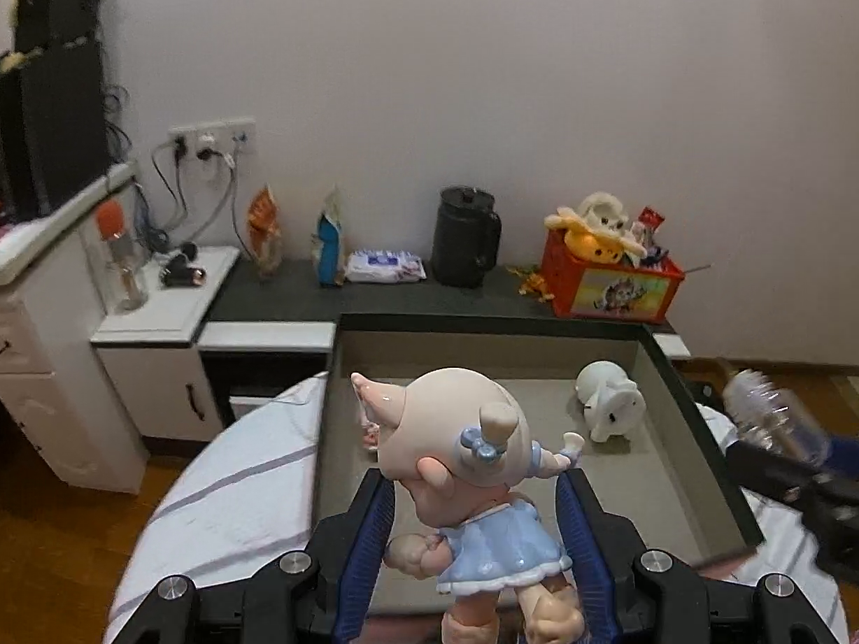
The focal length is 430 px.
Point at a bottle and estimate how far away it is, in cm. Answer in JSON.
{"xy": [771, 415], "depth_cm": 15.9}
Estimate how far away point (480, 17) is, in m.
0.73
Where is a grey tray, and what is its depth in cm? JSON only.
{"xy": [663, 468], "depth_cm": 32.8}
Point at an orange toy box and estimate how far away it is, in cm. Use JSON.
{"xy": [611, 279], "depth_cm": 97.6}
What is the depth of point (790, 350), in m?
1.65
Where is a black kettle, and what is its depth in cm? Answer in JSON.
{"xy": [464, 237], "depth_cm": 95.5}
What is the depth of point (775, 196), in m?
1.10
